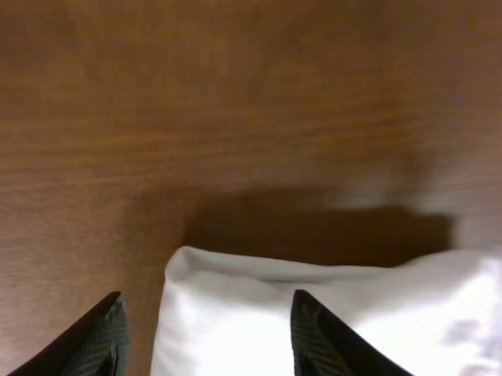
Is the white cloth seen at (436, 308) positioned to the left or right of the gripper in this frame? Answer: right
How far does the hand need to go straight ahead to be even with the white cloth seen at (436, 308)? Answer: Estimated 7.2 cm.
